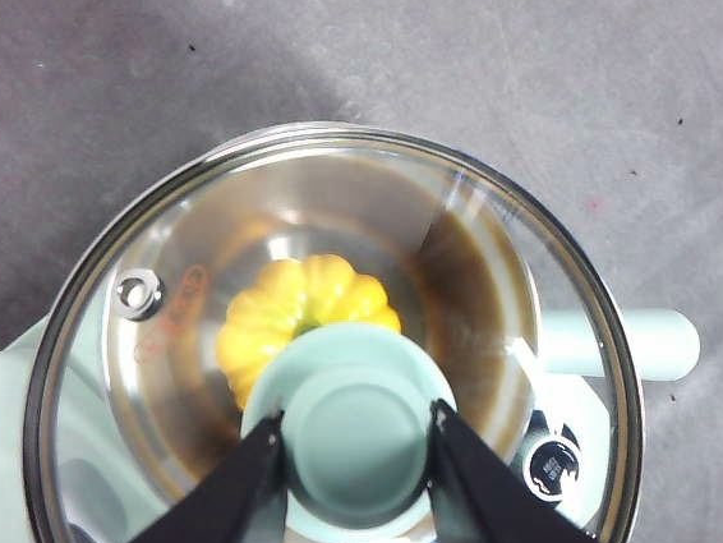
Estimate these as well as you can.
(1) between pixel (x=248, y=408) and pixel (x=225, y=288) which is further from camera
Solution: Pixel (x=225, y=288).
(2) Tell me whether pixel (x=703, y=124) is closer to the camera than pixel (x=127, y=81). Answer yes or no.
Solution: No.
(3) Pixel (x=326, y=60) is how far from the camera?
Solution: ~368 mm.
